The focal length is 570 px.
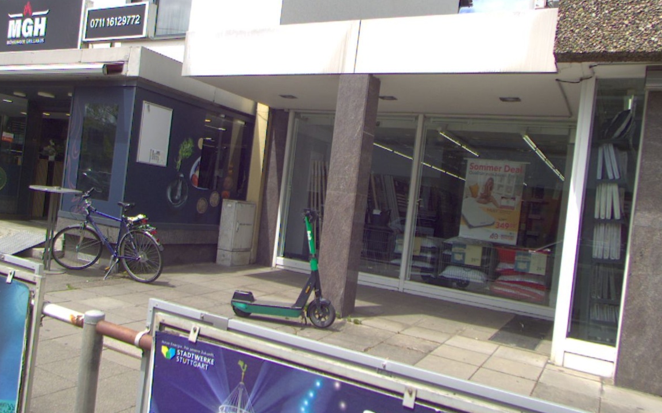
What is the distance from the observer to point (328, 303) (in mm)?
6275

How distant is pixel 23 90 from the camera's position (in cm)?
930

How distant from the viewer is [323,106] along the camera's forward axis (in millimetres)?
9449

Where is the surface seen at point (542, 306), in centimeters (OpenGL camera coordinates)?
(298, -137, -839)

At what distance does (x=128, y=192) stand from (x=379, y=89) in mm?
3802

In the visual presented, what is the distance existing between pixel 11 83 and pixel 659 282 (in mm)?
9540

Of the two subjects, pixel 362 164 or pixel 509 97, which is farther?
pixel 509 97

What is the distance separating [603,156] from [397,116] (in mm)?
3813

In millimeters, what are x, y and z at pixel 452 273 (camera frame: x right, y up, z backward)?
(1910, -1025, -9232)

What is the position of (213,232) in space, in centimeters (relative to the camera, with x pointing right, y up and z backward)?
(-207, -43, -979)

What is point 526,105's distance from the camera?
7.73 metres

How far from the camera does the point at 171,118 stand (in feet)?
28.1

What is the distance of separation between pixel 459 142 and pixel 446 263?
7.16 feet

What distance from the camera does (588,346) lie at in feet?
19.4

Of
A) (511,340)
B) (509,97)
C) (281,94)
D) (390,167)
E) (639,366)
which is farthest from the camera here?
(390,167)

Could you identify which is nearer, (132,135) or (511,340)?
(511,340)

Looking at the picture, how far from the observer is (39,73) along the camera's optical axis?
821 centimetres

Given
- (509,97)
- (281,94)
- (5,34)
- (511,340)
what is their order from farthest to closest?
(5,34) > (281,94) > (509,97) > (511,340)

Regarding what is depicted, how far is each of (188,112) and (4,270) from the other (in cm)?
351

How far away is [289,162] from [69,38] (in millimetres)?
4178

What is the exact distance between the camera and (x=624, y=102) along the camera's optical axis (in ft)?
23.6

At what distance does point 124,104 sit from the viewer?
7.94 m
